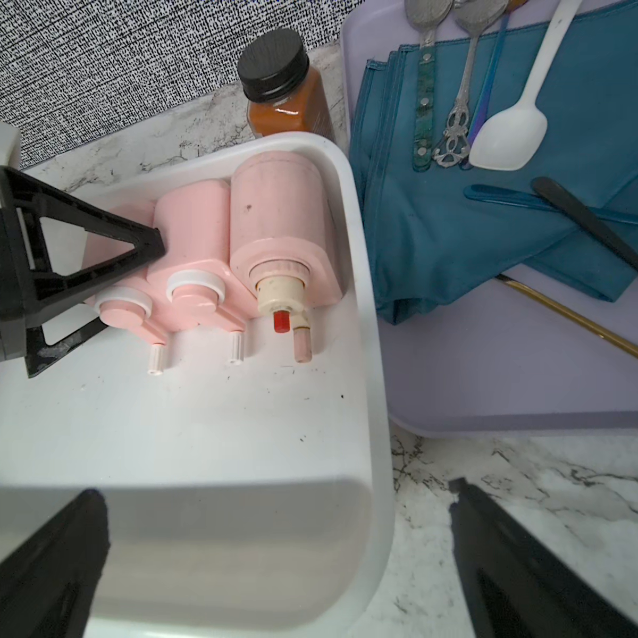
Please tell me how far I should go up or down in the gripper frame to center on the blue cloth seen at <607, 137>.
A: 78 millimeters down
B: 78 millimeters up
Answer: B: 78 millimeters up
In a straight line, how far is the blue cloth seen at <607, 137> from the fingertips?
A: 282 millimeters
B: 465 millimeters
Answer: A: 282 millimeters
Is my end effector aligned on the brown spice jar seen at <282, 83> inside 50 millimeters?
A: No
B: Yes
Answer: A: No
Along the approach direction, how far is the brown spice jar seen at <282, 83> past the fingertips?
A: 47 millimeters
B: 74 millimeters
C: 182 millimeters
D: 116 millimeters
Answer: C: 182 millimeters
